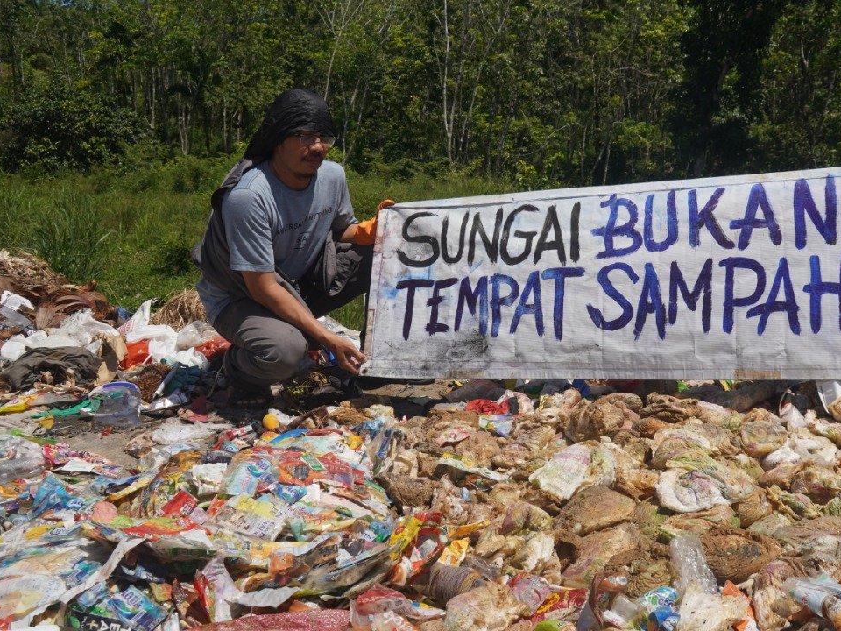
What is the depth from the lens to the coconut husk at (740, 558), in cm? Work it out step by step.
Edge pixels: (704, 552), (781, 552)
Actual size parallel to the image plane ~ 25.9 cm
Size in the image = 781 - 704 = 77 px
Focal length ~ 870 px
Depth = focal length * actual size / size in the image = 870 * 25.9 / 77 = 292.6 cm
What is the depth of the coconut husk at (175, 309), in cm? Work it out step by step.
Edge pixels: (150, 319), (202, 303)
Actual size parallel to the image plane ~ 38.7 cm
Size in the image = sqrt((202 - 150)**2 + (319 - 303)**2) = 54 px
Depth = focal length * actual size / size in the image = 870 * 38.7 / 54 = 623.5 cm
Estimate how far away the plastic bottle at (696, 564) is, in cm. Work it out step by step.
Edge pixels: (688, 533), (697, 592)
Actual size parallel to the image plane ~ 19.6 cm
Size in the image = sqrt((697 - 688)**2 + (592 - 533)**2) = 60 px
Depth = focal length * actual size / size in the image = 870 * 19.6 / 60 = 284.2 cm
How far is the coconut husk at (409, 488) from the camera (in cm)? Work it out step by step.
Edge pixels: (376, 479), (434, 489)
Actual size parallel to the image plane ~ 24.0 cm
Size in the image = sqrt((434 - 376)**2 + (489 - 479)**2) = 59 px
Depth = focal length * actual size / size in the image = 870 * 24.0 / 59 = 353.9 cm
